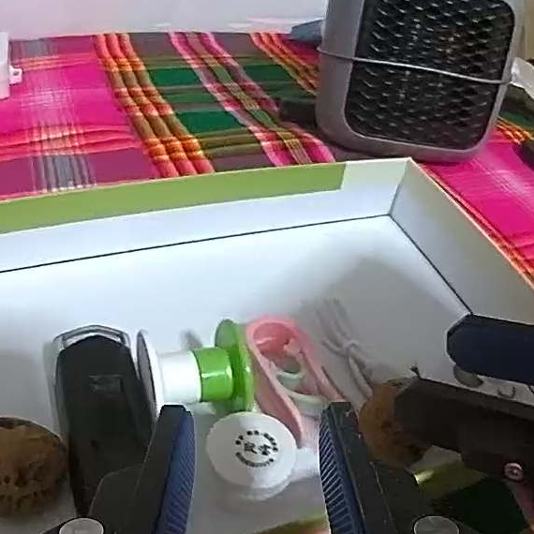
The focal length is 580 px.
**Question:** To decrease the gap between the black car key at column 100, row 397 and the grey fan heater by moving only the black car key at column 100, row 397, do I sweep it right or left in the image?
**Answer:** Right

**Question:** From the camera's viewpoint, would 'go left of the grey fan heater' be a good hint for finding the white round cap at column 255, row 453?
**Answer:** Yes

**Question:** If a printer prints this photo starting from its bottom edge, which of the brown walnut or the white-and-green spool gets printed first?
**Answer:** The brown walnut

**Question:** If the two objects were slid sideways until they lined up along the camera's line of sight, which would block the other from view, the grey fan heater or the black car key at column 100, row 397?
**Answer:** The black car key

**Question:** To crop the pink clip out of the photo while keeping the white round cap at column 255, row 453, which edge should you trim from: top or bottom?
**Answer:** Top

**Question:** Does the grey fan heater fail to be nearer the camera than the brown walnut?
**Answer:** Yes

